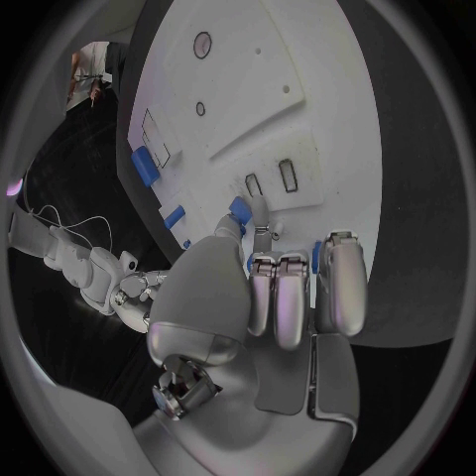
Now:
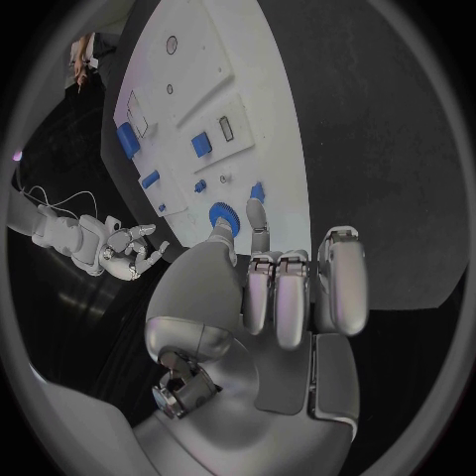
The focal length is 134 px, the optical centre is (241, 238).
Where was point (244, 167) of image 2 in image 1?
[304, 223]
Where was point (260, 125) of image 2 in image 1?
[335, 177]
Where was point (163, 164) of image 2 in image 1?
[190, 200]
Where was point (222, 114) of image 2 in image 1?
[285, 156]
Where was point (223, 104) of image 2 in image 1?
[288, 143]
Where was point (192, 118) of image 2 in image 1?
[234, 151]
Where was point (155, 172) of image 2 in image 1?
[179, 207]
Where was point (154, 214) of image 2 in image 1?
[177, 245]
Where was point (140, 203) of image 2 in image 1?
[161, 231]
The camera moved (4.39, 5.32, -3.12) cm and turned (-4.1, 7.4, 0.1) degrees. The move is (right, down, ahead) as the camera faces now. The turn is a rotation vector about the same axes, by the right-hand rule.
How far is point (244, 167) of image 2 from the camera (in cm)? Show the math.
Same point in image 1: (304, 223)
Lens distortion: too large to triangulate
Depth by eye ≈ 16.7 cm
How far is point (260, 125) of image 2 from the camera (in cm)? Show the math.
Same point in image 1: (335, 177)
Lens distortion: too large to triangulate
Depth by eye ≈ 12.7 cm
